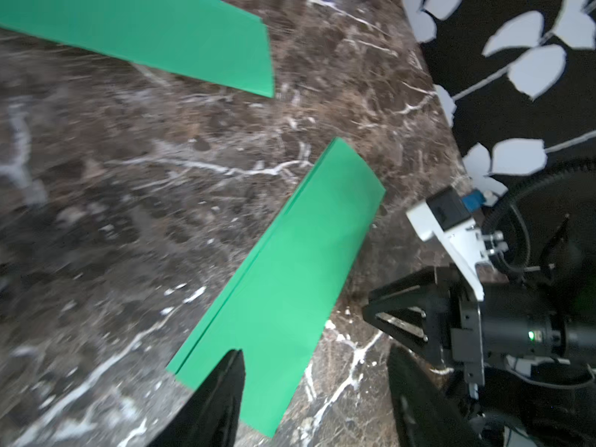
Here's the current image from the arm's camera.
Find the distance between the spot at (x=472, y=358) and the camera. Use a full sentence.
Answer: The depth at the spot at (x=472, y=358) is 192 millimetres.
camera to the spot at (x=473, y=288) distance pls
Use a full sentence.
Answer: From where the picture was taken, the spot at (x=473, y=288) is about 199 millimetres away.
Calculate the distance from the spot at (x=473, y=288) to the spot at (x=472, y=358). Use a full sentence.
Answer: Taking depth into account, the spot at (x=473, y=288) and the spot at (x=472, y=358) are 50 millimetres apart.
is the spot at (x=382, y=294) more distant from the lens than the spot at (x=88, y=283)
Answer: Yes
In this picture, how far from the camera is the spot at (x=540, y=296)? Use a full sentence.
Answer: From the lens, the spot at (x=540, y=296) is about 184 millimetres away.
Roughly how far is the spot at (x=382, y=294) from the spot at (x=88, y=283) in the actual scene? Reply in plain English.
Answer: Straight-line distance, the spot at (x=382, y=294) to the spot at (x=88, y=283): 246 millimetres.
